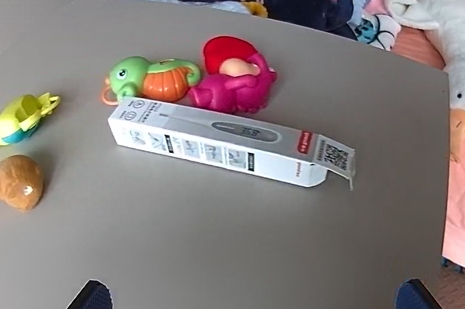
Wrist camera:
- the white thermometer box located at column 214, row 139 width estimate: 4 cm
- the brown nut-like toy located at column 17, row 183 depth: 19 cm
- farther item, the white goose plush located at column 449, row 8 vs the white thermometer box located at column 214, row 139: the white goose plush
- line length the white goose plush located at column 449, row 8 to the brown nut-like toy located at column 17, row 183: 104 cm
